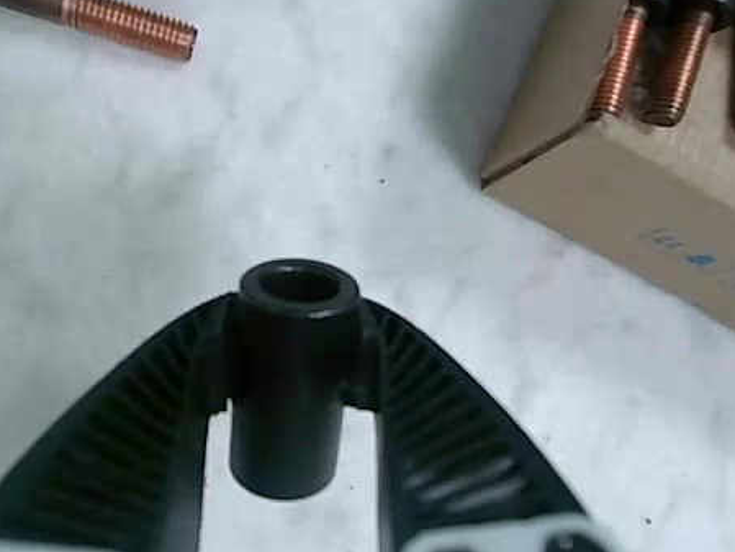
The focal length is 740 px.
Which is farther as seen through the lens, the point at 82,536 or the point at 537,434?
the point at 537,434

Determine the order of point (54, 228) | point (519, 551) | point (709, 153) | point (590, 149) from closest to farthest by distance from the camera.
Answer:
point (519, 551)
point (590, 149)
point (54, 228)
point (709, 153)

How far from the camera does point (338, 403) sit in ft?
0.417

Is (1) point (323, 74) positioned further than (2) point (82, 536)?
Yes

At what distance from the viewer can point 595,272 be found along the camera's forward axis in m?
0.188

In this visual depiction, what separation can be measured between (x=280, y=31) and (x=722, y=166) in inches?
4.82

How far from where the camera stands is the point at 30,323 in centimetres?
15.9

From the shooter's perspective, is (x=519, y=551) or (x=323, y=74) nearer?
(x=519, y=551)

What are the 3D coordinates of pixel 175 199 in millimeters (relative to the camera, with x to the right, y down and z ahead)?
(-45, -18, 171)

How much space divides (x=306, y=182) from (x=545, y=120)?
0.057 metres

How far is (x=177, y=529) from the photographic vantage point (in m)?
0.091

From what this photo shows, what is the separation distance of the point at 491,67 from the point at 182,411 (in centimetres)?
13.2

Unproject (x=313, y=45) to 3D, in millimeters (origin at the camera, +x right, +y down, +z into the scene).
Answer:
(-14, -59, 186)

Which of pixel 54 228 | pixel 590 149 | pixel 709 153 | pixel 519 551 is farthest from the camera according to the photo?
pixel 709 153

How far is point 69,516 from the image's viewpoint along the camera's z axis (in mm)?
85

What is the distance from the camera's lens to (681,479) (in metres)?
0.183

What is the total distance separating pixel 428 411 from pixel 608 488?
0.093 meters

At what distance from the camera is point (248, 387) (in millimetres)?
123

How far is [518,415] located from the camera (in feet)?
0.582

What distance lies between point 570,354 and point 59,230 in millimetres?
124

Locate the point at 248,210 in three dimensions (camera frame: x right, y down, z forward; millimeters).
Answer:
(-28, -16, 174)

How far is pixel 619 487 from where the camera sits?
0.179 m

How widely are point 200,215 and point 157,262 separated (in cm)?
1.5
